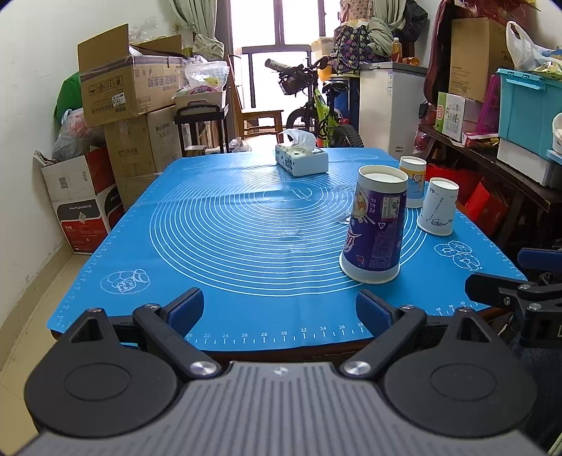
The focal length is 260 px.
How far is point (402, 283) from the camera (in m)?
0.289
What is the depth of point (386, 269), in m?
0.286
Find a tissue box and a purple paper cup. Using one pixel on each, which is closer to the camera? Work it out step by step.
Tissue box: at (297, 162), depth ~ 57.4 cm
Purple paper cup: at (369, 259), depth ~ 28.2 cm
Compare the depths: 28.2 < 57.4
Closer: purple paper cup
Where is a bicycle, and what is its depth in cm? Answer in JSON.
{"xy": [326, 132], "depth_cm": 122.4}
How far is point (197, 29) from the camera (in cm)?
145.6
